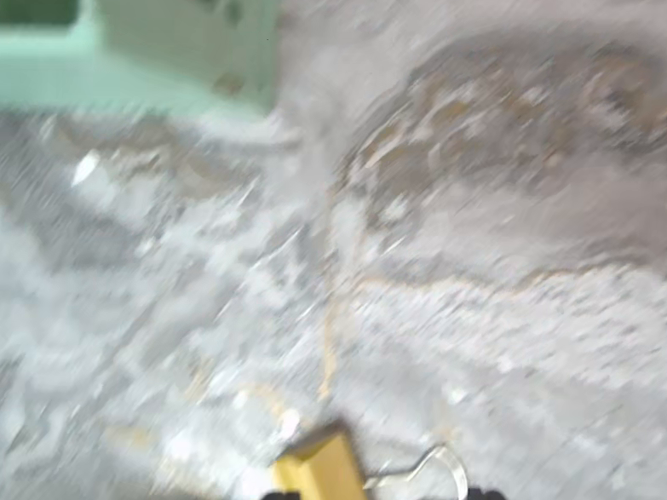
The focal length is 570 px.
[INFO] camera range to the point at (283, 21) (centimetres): 20
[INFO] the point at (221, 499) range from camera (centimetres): 22
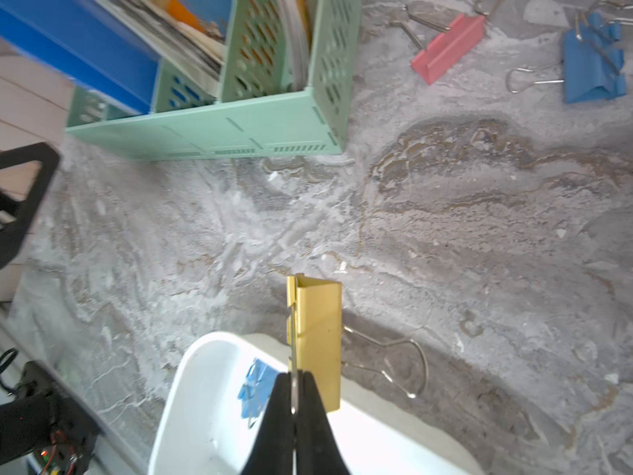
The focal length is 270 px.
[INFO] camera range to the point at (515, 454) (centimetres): 19
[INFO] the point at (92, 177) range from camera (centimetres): 41
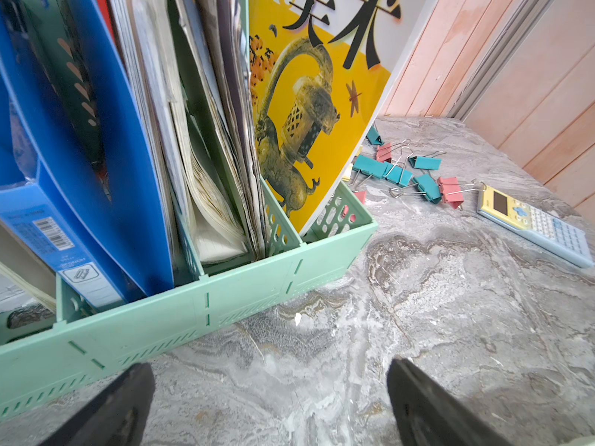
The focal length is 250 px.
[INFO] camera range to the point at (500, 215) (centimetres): 44
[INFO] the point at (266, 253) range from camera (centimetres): 25
